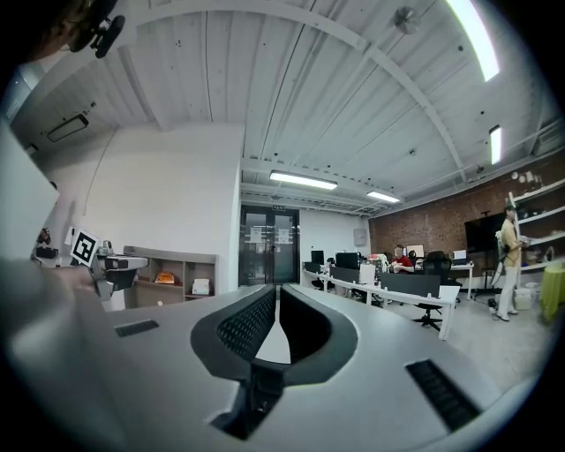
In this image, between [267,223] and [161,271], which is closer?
[161,271]

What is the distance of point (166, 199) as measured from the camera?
1.044m

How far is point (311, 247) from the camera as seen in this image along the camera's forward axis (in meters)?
4.155

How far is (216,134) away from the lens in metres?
1.316

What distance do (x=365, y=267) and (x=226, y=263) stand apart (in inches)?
81.80

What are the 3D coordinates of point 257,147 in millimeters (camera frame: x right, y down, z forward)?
(-376, -1163, 1912)

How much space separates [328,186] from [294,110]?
4.338 ft

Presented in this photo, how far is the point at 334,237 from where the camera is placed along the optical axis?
4424 mm

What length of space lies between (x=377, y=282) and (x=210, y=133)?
10.082 feet

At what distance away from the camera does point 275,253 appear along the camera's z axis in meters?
3.954

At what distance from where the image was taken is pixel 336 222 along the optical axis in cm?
456.9

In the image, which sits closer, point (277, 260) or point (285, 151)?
point (285, 151)

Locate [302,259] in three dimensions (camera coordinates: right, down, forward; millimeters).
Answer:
(643, 1158, 3998)

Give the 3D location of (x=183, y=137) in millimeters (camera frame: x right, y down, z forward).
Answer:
(-1141, -990, 1189)

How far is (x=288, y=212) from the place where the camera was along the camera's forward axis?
427.9 cm

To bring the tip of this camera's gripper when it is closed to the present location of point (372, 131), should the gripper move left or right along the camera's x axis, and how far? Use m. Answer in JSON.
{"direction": "right", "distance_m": 1.263}

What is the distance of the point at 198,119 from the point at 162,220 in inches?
50.93

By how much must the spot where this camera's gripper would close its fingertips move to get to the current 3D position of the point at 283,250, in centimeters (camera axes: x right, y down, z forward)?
(7.9, 80.2, 392.9)

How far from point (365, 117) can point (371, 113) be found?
0.096 metres

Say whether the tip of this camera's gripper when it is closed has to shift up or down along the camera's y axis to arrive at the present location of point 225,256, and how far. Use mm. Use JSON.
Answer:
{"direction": "down", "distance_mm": 249}

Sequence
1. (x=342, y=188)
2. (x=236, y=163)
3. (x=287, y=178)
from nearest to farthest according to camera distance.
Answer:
(x=236, y=163)
(x=287, y=178)
(x=342, y=188)

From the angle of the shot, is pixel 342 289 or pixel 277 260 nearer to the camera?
pixel 342 289

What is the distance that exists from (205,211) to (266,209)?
3.005 m

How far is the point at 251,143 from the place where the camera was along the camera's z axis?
5.930ft

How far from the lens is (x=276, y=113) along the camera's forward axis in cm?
132.3

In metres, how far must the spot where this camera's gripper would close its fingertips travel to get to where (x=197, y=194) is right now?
1.346

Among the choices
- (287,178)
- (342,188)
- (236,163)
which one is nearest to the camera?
(236,163)
